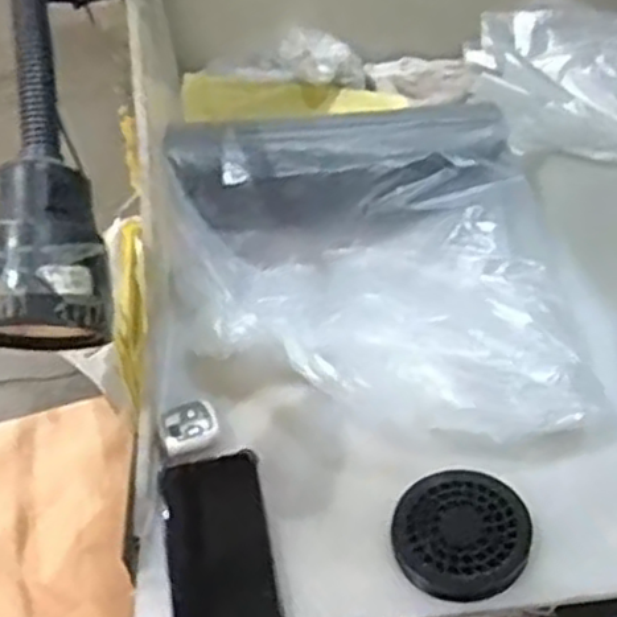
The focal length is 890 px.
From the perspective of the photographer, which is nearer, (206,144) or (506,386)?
(506,386)

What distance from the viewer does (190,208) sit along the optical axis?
32.53 inches

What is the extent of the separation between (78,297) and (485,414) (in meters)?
0.323

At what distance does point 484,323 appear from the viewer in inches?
26.68

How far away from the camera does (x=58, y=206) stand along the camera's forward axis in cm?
50.6

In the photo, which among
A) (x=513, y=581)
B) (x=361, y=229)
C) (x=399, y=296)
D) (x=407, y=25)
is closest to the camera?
(x=513, y=581)

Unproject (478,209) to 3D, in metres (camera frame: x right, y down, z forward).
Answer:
(0.149, -0.085, 0.772)

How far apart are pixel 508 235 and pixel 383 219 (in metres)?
0.115

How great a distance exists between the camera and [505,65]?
95.7cm

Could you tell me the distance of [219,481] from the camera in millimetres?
1025

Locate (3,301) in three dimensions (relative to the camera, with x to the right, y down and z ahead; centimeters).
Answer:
(-15.4, -0.2, 47.7)

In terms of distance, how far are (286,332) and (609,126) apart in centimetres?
44.1

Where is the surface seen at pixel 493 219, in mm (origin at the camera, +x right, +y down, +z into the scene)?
(160, -75, 764)

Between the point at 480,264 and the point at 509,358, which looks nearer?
the point at 509,358

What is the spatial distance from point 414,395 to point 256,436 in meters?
0.128

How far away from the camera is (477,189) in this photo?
2.608 feet

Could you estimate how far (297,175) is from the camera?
0.811 meters

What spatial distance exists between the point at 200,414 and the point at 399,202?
261 millimetres

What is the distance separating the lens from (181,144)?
2.742 feet

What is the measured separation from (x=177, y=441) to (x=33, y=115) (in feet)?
0.870

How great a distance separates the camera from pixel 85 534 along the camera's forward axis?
100.2cm

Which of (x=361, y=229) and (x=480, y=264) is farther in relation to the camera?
(x=361, y=229)

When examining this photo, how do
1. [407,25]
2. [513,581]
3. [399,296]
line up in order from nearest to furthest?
[513,581]
[399,296]
[407,25]
